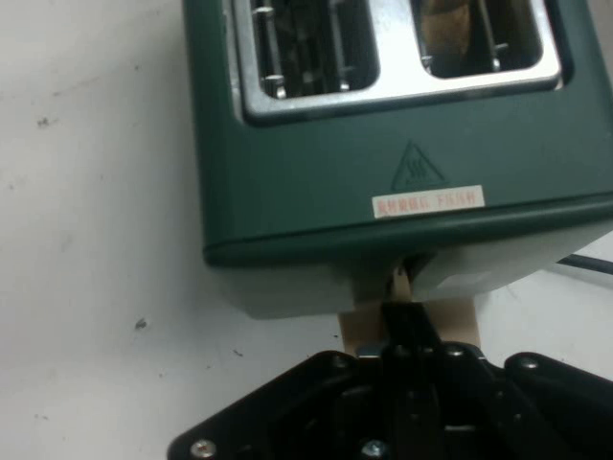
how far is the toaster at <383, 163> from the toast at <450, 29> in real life 58mm
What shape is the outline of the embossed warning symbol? A triangle
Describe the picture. A black robot gripper reaches toward the front of a dark green two-slot toaster on a white, speckled surface, with something brown in one slot.
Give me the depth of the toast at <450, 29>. 193mm
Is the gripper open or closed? The gripper looks closed, with its fingers brought together at the front of the toaster.
